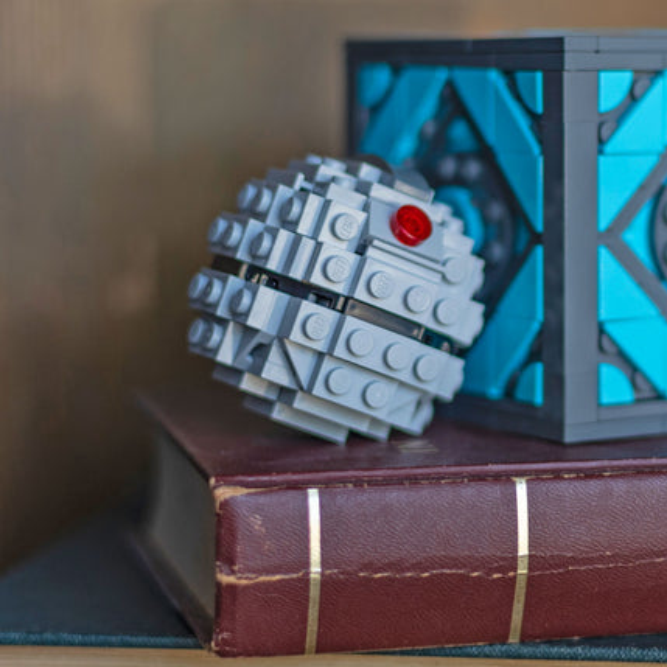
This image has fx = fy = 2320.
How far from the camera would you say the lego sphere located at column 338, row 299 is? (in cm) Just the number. 43.6
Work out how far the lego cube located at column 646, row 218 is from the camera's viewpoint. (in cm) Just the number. 45.7
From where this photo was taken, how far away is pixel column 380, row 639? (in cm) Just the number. 41.9
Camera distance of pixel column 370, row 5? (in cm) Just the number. 55.4
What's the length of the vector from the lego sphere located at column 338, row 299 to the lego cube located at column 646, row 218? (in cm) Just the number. 6.4
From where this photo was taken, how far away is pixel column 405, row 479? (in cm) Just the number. 42.2
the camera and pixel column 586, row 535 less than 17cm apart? no
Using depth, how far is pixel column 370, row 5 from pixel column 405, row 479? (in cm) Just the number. 16.8
